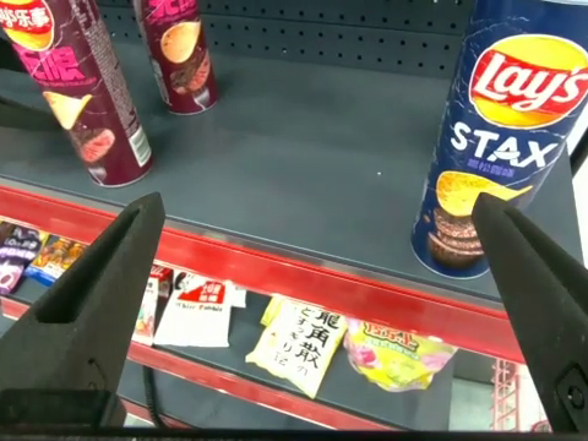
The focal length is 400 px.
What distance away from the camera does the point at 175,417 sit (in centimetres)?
102.7

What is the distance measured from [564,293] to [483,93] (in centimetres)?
13.9

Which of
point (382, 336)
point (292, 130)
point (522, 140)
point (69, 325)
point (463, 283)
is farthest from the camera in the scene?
point (382, 336)

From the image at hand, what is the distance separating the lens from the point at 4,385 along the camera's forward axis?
0.212ft

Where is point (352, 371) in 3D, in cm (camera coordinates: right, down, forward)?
(9.5, 24.8, 66.9)

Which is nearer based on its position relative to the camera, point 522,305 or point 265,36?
point 522,305

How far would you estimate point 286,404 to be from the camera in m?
0.674

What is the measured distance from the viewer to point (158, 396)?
105.8cm

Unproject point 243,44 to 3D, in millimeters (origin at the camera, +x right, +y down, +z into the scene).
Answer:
(-68, -235, 542)

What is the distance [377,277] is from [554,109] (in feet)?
0.536

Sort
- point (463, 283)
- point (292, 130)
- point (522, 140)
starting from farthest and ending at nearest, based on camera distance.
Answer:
point (292, 130) > point (463, 283) > point (522, 140)

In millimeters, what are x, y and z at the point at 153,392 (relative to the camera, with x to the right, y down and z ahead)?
(-368, 451, 1059)

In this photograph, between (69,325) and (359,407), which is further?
(359,407)

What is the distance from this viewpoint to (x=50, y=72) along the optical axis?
29.5 centimetres

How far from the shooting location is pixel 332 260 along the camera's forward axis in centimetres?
32.2

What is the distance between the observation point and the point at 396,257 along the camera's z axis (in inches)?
12.50

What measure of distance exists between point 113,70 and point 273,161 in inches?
6.39

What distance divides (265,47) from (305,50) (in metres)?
0.056

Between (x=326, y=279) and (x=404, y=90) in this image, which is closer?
(x=326, y=279)

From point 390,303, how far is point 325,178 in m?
0.134

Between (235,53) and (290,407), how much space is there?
554 mm

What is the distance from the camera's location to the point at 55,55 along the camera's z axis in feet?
0.935

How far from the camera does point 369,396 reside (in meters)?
0.645
